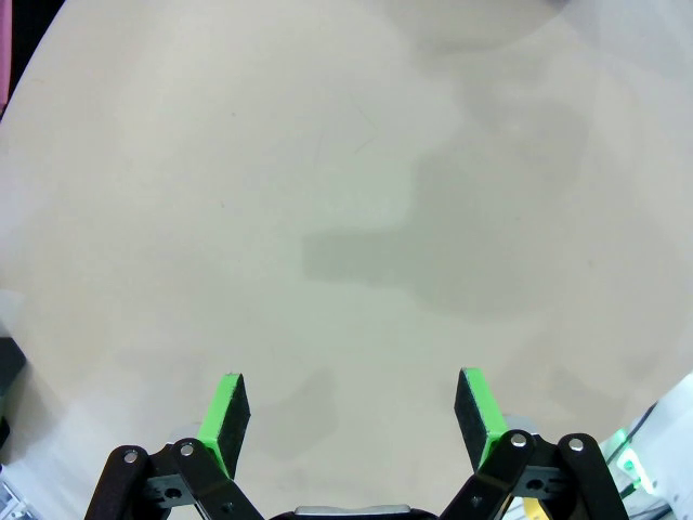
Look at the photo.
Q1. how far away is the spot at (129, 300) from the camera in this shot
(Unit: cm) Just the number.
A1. 29.1

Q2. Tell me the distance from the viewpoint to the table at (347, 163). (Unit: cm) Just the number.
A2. 23.2

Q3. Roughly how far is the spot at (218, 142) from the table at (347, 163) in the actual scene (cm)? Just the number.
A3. 8.7

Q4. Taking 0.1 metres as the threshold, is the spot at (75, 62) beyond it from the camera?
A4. yes

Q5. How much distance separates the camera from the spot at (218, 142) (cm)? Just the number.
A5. 24.1

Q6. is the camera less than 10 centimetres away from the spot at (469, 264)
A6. no

